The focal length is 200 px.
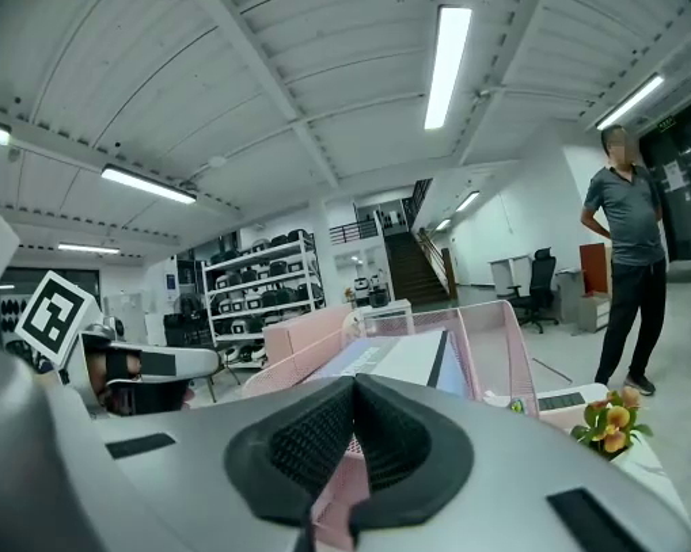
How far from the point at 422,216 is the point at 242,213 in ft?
13.235

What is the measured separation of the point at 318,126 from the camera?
1947 millimetres

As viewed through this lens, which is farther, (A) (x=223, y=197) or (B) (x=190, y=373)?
(A) (x=223, y=197)

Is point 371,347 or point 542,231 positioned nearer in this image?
point 371,347

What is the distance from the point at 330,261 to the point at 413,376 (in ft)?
9.751

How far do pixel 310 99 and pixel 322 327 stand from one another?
213.0 centimetres

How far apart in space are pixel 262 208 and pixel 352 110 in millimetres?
2352

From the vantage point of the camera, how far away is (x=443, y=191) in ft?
13.098

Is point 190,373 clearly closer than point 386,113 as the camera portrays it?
Yes

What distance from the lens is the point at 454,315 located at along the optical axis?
0.361 metres

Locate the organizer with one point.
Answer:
[502, 335]

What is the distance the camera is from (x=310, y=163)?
8.589 feet

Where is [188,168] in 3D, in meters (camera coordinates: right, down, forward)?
(-1.979, -1.322, 2.046)

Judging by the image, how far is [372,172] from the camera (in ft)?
9.951

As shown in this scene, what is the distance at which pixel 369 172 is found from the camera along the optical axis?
9.979 feet

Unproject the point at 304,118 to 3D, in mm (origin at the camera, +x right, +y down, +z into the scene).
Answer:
(-385, -1424, 1576)

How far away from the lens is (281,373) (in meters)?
0.265

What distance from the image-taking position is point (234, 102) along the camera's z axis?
1.378 metres
